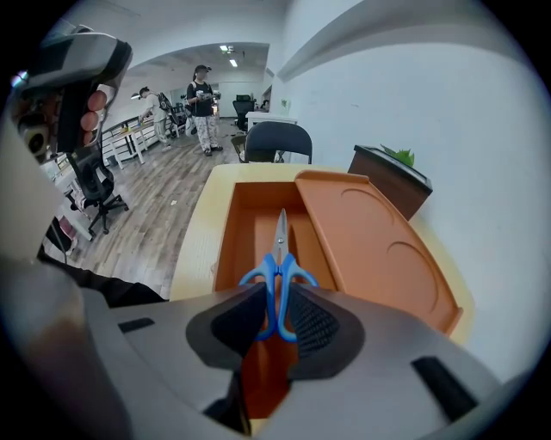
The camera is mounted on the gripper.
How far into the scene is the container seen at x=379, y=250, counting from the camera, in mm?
114 millimeters
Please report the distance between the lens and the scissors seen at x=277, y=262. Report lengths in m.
0.130 meters
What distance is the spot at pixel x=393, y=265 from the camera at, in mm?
102 millimeters
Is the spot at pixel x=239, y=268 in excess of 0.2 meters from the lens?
No
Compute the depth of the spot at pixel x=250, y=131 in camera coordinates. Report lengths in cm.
74.4 centimeters
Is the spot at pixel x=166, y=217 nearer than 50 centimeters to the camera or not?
No
